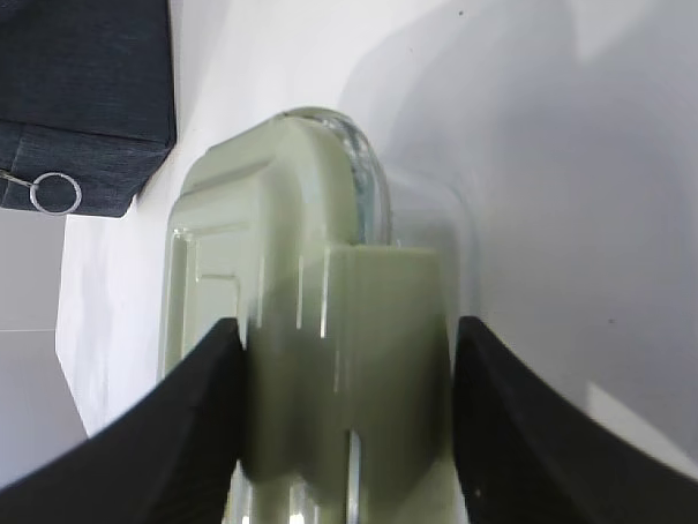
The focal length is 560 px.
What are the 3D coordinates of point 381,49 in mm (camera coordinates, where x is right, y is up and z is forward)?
(11, 74, 193)

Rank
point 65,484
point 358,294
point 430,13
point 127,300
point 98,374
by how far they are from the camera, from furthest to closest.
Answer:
1. point 98,374
2. point 127,300
3. point 430,13
4. point 358,294
5. point 65,484

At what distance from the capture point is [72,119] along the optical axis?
0.35 meters

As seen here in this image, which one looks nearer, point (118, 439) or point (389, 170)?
point (118, 439)

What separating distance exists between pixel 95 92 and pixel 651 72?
34.3 centimetres

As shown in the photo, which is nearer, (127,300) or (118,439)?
(118,439)

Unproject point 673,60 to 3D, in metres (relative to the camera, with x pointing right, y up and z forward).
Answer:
(0.064, 0.040, 0.111)

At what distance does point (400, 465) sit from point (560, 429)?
33 mm

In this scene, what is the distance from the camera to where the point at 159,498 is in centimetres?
6.5

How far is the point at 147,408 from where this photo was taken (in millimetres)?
84

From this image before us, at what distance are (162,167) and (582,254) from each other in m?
0.35

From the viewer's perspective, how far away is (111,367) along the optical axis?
1.714ft

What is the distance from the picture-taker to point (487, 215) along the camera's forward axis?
15.1 centimetres

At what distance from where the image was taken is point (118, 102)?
14.61 inches

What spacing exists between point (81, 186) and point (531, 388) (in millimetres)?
381

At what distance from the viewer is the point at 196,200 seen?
153 millimetres

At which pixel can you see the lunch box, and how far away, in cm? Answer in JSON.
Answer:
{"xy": [280, 271], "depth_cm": 10.9}

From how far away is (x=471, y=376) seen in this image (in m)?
0.10
